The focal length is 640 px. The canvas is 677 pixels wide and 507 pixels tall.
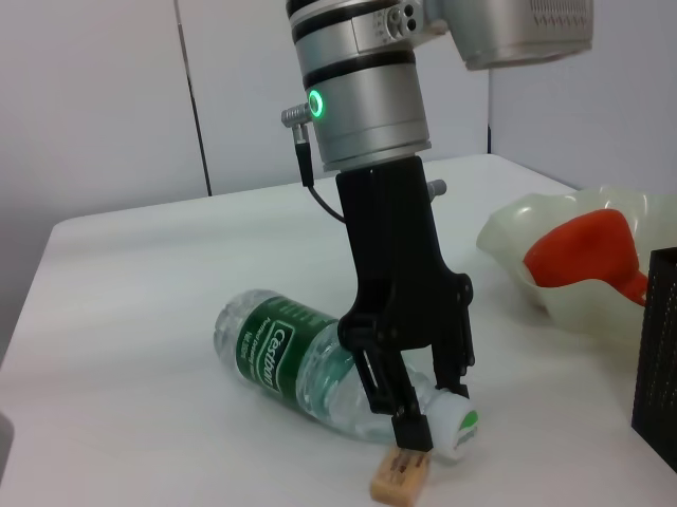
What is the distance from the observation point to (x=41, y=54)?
2.480ft

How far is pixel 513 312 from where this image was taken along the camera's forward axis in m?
0.504

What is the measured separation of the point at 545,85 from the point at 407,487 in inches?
23.46

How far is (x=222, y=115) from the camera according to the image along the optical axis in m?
0.839

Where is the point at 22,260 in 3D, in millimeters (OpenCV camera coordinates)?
(-417, 6, 835)

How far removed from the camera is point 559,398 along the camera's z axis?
1.317 ft

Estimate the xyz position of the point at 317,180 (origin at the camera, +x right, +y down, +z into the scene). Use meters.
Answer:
(-0.039, -0.106, 0.893)

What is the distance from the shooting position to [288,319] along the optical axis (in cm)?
39.2

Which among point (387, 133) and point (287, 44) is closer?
point (387, 133)

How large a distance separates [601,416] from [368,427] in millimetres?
140

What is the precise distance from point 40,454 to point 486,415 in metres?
0.270

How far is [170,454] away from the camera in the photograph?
1.248ft

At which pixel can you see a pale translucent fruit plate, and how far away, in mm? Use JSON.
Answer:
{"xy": [590, 306], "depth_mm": 430}

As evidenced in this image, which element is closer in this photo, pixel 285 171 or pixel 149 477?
pixel 149 477

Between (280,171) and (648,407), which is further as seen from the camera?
(280,171)

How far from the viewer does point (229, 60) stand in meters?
0.814

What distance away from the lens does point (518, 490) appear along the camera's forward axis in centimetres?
33.4

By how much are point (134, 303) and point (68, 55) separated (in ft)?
1.214
